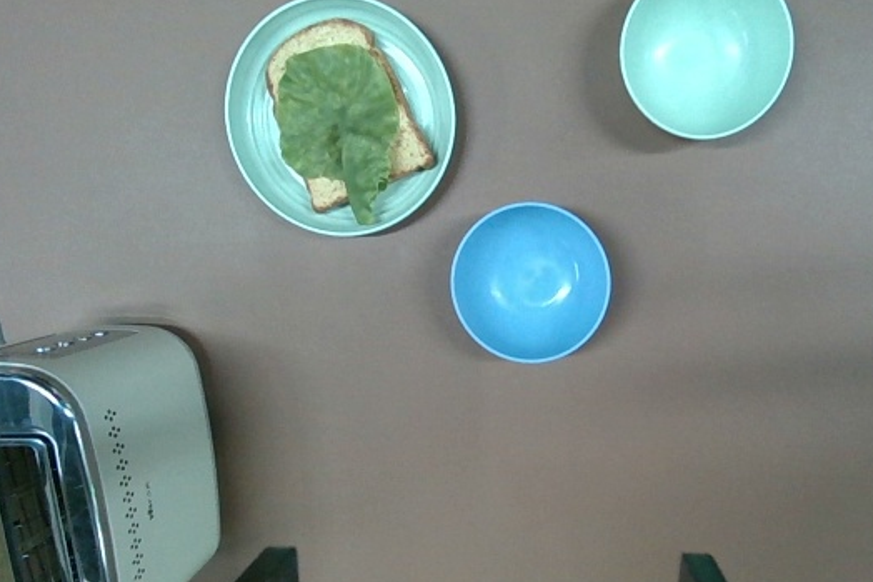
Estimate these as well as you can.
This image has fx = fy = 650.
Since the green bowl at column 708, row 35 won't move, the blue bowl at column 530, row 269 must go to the right in the image to meet it.
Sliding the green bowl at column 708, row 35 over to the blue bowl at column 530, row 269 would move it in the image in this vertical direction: down.
